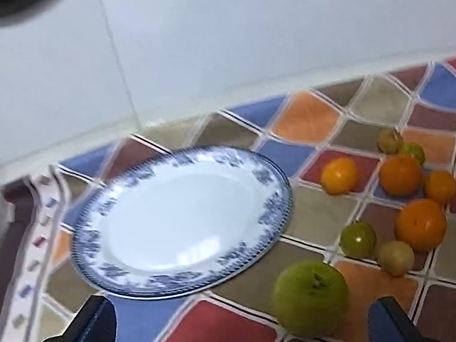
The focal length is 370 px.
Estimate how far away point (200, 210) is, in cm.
36.0
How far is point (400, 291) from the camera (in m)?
0.24
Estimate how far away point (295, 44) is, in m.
0.43
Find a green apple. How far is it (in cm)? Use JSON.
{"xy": [310, 296], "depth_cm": 20.9}
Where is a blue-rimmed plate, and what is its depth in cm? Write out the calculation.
Location: (189, 217)
Endpoints: (73, 259), (290, 186)
Size in pixels = √((290 − 73)² + (259 − 186)²) = 229 px
Real size ≈ 21.6 cm
Distance from the camera = focal length × real size ÷ size in pixels = 370 × 21.6 ÷ 229 = 34.9 cm
